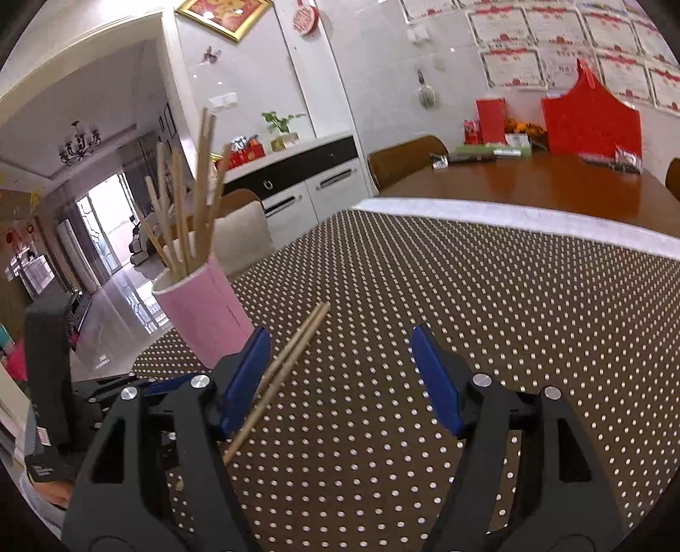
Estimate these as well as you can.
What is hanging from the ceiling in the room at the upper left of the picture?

It is a dark chandelier.

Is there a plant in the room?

Yes, there is.

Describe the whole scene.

A gripper with dark jaws and blue pads is over a table covered with a dark, white-dotted cloth, where a tilted-looking container holds several thin sticks and more sticks lie beside it. Behind it are a brown table with red items on it, a wall of certificates, and a white cabinet with a dark band. On the left, an archway opens to another room with a chandelier and a bright doorway.

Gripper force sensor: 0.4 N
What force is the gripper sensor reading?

The gripper force sensor reads 0.4 N.

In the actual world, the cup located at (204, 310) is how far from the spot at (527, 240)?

38.2 cm

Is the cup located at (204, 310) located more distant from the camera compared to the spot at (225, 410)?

Yes

